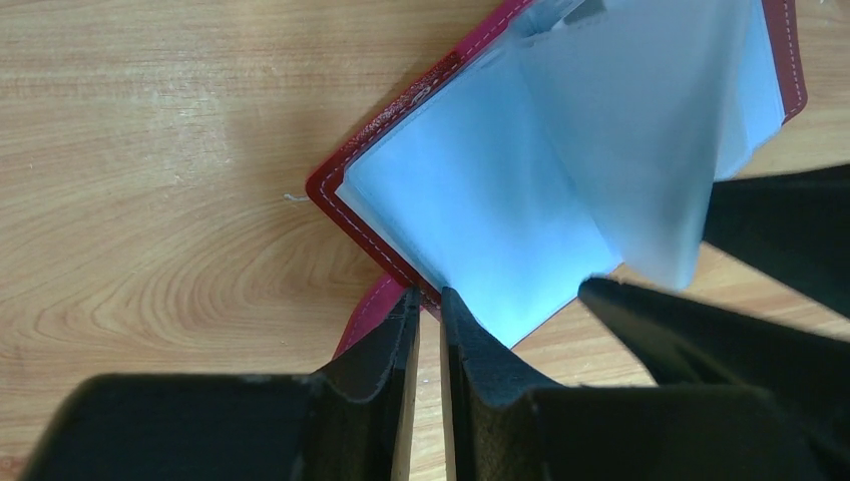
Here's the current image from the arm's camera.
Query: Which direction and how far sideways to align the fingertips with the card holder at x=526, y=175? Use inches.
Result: right 1.2
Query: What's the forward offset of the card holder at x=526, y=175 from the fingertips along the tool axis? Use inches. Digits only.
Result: 1.0
